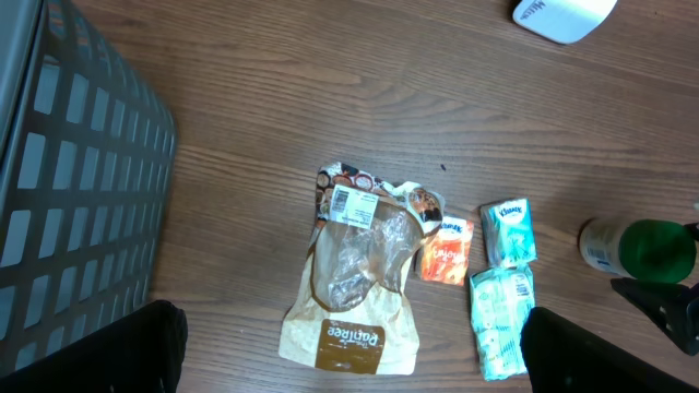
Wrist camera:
The range from the camera to point <262, 306> is 40.2 cm.
The vector from point <262, 306> to point <409, 59> has a length of 33.4 cm.
The direct distance between point <47, 273> and point <122, 166> works out to 9.8 cm.
In camera coordinates, point <676, 32> has a depth of 45.3 cm.
A string stretched from point <676, 32> to point <279, 31> would measure 50.4 cm.
